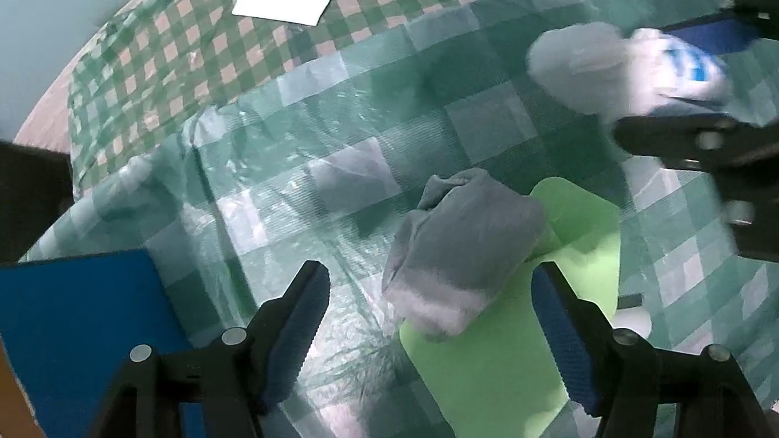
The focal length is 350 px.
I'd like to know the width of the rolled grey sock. 6.3 cm.
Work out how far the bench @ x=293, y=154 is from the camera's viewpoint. 15.8 cm.
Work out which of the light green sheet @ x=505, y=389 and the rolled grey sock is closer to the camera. The rolled grey sock.
